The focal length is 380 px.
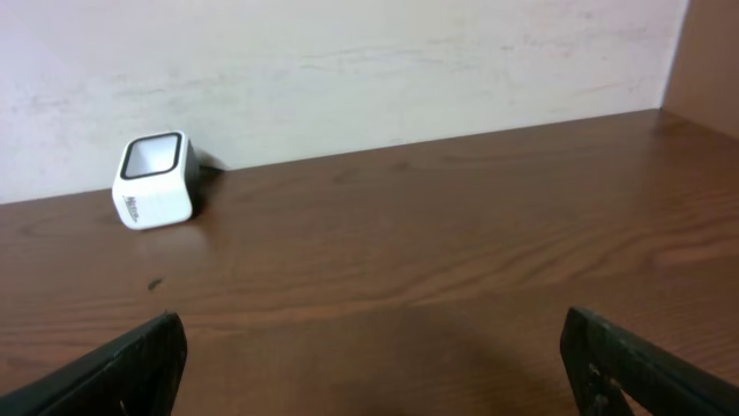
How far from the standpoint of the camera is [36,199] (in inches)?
23.63

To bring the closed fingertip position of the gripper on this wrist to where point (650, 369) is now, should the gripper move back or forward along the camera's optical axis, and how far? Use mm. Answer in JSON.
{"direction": "back", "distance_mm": 29}

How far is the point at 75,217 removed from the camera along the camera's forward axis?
1.737 feet

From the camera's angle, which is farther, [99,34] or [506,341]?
[99,34]

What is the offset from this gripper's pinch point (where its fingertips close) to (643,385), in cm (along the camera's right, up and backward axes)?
(5.1, 0.2, 2.7)

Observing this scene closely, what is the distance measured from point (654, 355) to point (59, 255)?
57.1 centimetres

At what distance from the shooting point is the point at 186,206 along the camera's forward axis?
471mm

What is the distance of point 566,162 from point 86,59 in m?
0.665

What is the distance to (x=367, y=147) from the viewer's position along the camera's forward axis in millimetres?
606

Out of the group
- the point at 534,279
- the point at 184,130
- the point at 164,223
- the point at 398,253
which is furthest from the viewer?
the point at 184,130

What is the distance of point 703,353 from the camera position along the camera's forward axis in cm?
25.2

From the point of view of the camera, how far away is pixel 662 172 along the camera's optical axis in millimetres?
451

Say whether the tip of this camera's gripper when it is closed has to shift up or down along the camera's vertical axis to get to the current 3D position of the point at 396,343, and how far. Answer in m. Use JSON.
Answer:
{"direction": "down", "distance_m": 0.071}

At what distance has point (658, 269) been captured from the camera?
1.050 ft

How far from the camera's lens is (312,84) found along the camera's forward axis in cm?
54.8

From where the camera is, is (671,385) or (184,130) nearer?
(671,385)

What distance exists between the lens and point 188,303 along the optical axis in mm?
352

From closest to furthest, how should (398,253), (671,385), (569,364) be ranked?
(671,385) → (569,364) → (398,253)

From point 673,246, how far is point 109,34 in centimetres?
69.6

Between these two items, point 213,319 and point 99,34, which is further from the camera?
point 99,34

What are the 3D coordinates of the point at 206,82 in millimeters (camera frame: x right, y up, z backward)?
(-229, 177, -535)

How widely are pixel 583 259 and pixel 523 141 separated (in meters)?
0.275

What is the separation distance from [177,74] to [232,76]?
0.077 metres

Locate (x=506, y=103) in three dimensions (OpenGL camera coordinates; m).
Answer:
(0.221, 0.162, -0.589)

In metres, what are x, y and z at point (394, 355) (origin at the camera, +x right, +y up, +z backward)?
(0.021, -0.111, -0.278)

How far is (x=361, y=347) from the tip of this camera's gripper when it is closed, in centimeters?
20.6

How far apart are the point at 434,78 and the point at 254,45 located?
0.262 metres
